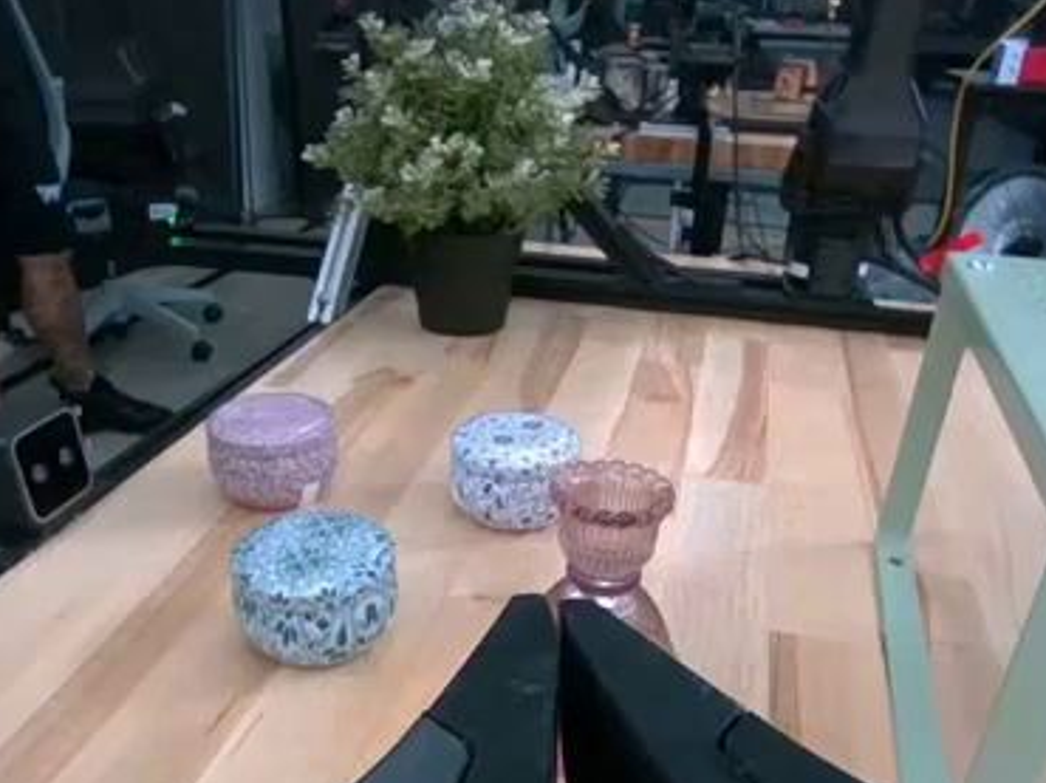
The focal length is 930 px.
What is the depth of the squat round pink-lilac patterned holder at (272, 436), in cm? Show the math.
Real size ≈ 5.8 cm
Opposite edges: (210, 457), (334, 447)
Apparent size = √((334 - 210)² + (457 - 447)²) = 124 px
Distance from the camera = focal length · real size / apparent size = 930 · 5.8 / 124 = 43.5 cm
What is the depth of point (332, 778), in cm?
30.2
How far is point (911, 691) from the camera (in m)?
0.344
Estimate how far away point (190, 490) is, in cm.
46.8
